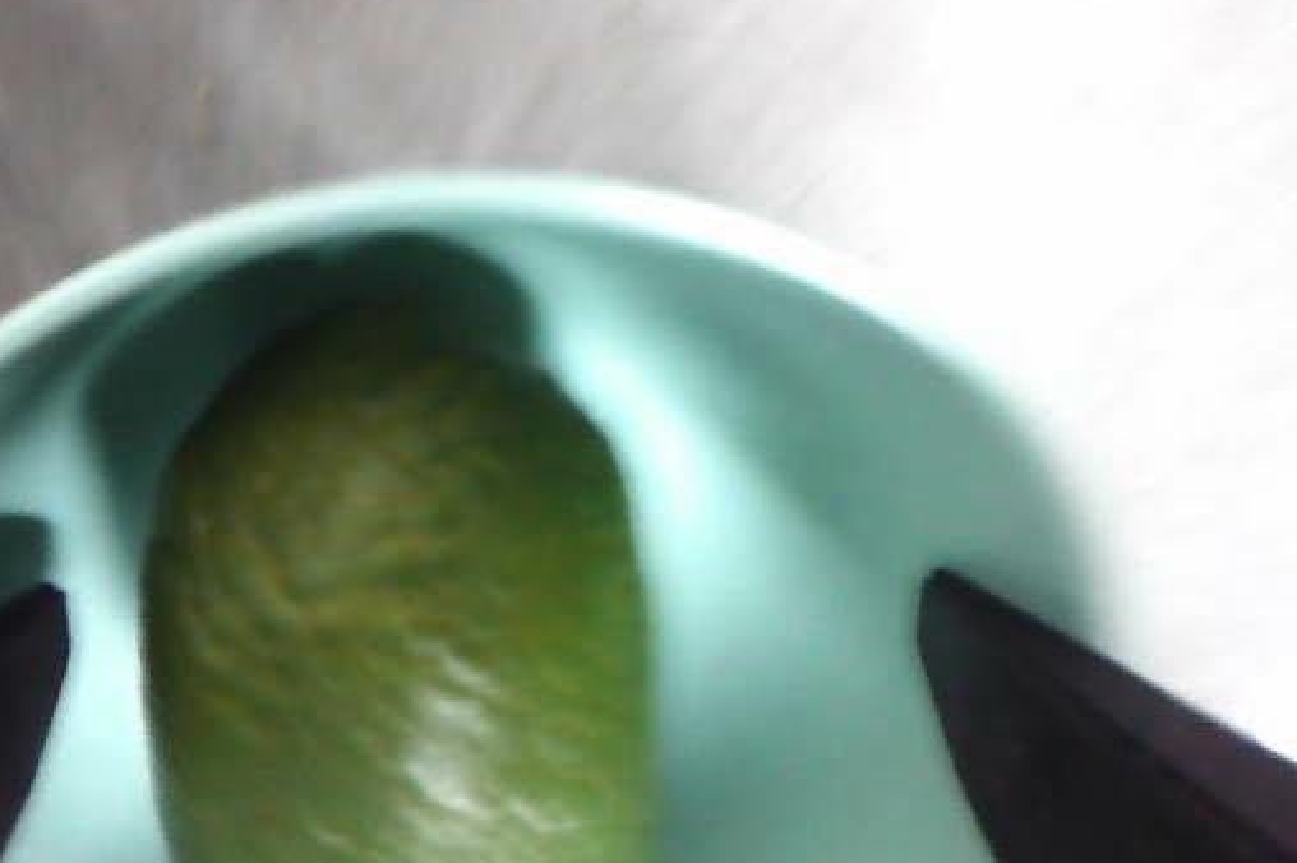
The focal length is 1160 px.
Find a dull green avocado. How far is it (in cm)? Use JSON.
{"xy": [399, 665], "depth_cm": 10.5}
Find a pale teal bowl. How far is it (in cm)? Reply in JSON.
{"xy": [787, 486], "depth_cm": 14.6}
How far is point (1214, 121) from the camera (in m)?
0.166
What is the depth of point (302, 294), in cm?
13.8
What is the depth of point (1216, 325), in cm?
17.4
